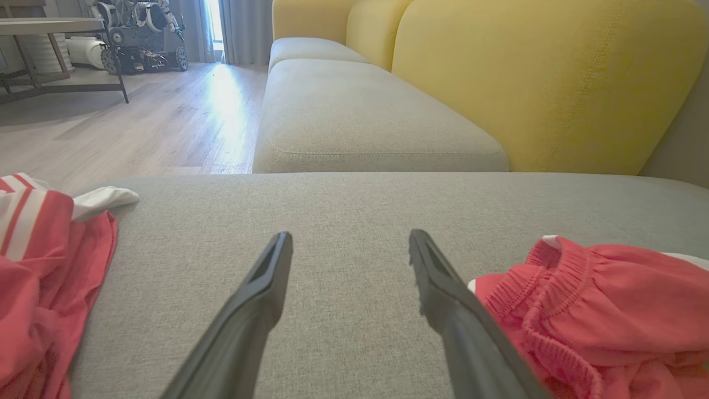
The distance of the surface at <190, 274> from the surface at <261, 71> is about 328.0 centimeters.
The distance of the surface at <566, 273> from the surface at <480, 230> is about 13.4 centimeters.
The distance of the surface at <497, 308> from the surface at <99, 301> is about 27.3 centimeters.
